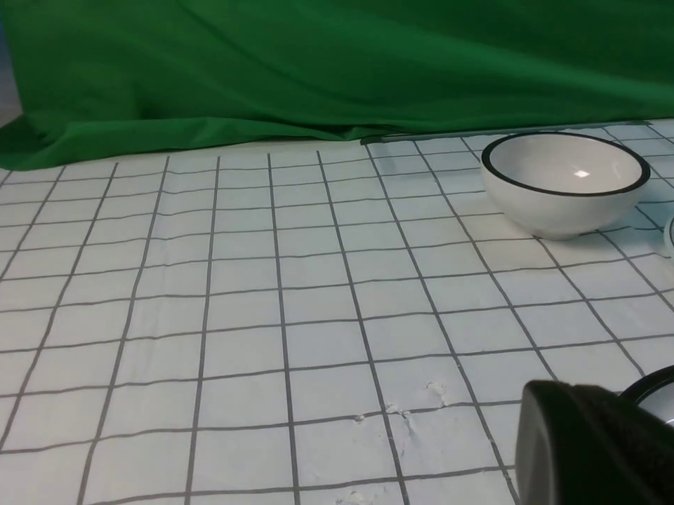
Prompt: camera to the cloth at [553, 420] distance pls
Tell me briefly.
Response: About 9.8cm from the camera.

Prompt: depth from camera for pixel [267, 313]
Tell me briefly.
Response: Looks like 39.0cm.

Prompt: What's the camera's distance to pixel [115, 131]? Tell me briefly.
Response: 59.0cm or so.

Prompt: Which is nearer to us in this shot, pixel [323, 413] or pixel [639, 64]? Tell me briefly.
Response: Going with pixel [323, 413].

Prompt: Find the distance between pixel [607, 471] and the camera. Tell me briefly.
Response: About 8.5cm.

